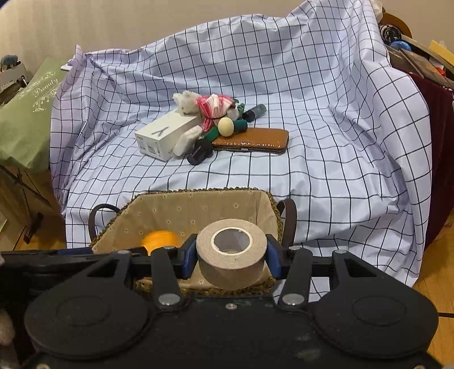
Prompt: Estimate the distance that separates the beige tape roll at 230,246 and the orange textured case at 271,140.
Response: about 309 mm

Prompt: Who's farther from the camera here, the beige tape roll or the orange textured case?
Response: the orange textured case

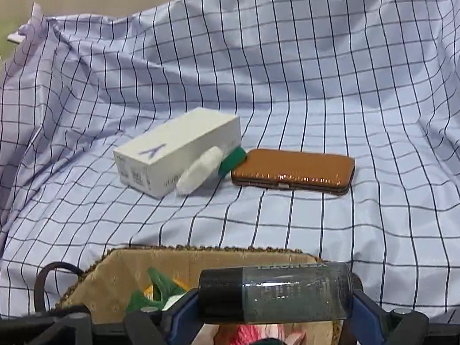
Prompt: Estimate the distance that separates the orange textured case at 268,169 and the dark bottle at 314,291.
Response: about 308 mm

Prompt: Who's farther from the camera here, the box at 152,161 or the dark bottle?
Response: the box

